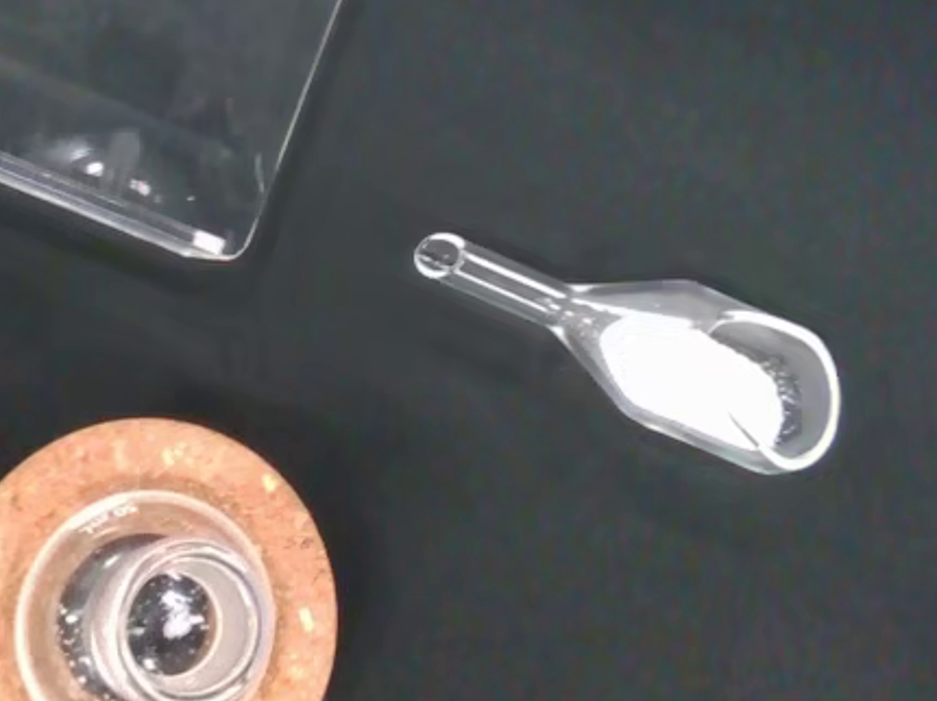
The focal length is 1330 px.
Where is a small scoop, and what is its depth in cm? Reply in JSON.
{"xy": [702, 366], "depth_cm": 32.0}
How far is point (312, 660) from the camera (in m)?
0.266
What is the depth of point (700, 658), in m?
0.308
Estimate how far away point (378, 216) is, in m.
0.320
